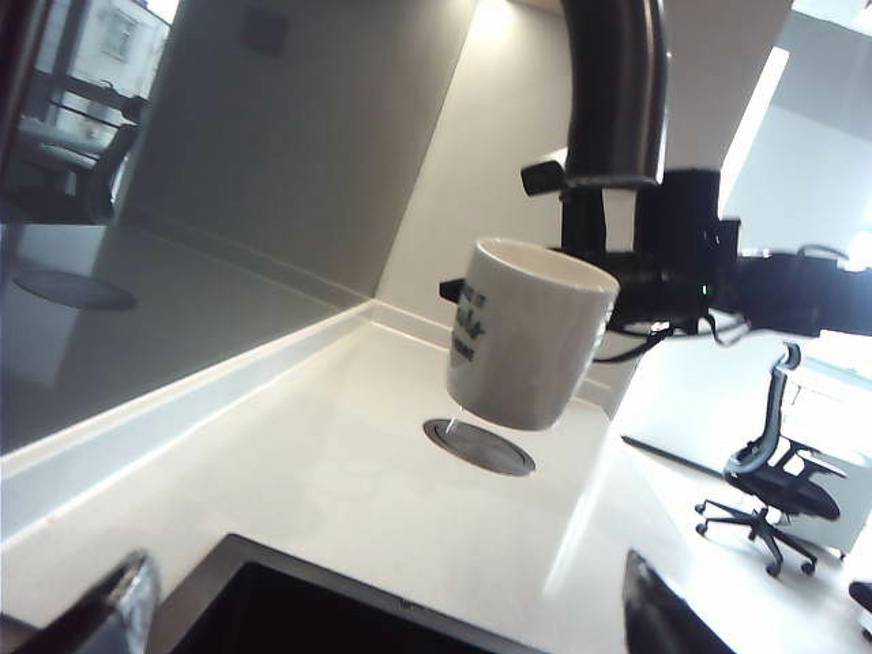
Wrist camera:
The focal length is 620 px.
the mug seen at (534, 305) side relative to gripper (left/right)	right
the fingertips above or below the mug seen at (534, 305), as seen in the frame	below
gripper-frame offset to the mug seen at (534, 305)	54 mm to the right; 72 mm down; 234 mm forward
